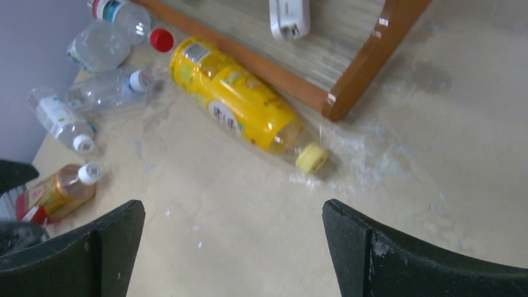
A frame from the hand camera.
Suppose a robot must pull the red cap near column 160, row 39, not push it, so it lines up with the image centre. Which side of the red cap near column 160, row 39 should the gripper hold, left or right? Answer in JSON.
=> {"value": "right"}
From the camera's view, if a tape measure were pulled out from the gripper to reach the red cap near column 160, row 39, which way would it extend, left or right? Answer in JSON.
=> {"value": "left"}
